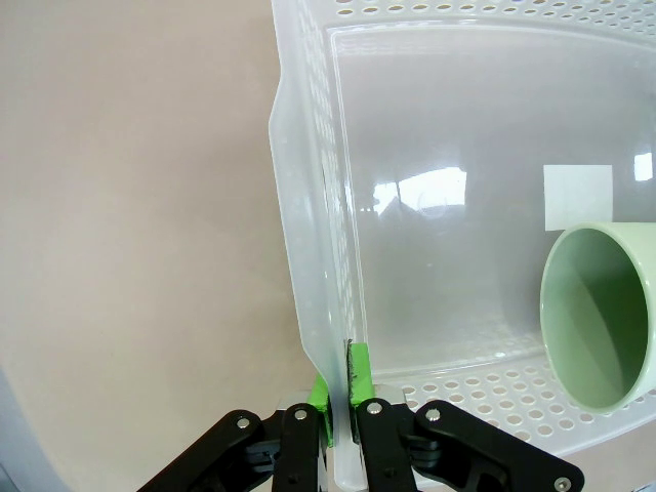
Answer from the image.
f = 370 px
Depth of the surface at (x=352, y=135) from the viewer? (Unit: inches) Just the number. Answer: 7.2
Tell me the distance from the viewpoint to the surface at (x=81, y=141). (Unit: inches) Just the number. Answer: 8.1
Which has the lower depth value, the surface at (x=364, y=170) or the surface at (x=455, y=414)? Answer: surface at (x=455, y=414)
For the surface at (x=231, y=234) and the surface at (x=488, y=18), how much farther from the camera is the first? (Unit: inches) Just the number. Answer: 2.1
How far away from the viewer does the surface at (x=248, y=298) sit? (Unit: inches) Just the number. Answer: 8.4
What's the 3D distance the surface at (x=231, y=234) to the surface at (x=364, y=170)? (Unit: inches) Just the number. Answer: 3.2
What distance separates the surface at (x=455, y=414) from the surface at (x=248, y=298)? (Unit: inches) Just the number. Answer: 5.8
